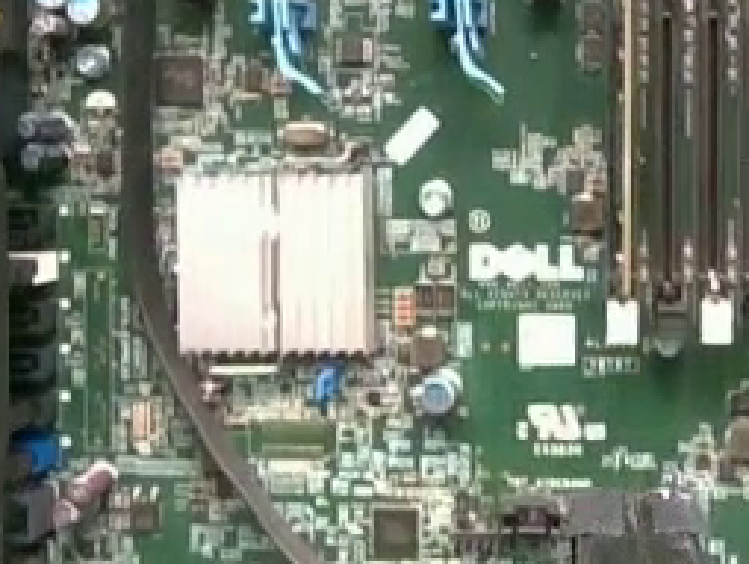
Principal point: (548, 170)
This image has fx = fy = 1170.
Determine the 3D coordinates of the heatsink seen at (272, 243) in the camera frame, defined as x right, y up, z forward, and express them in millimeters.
-64, -17, 269
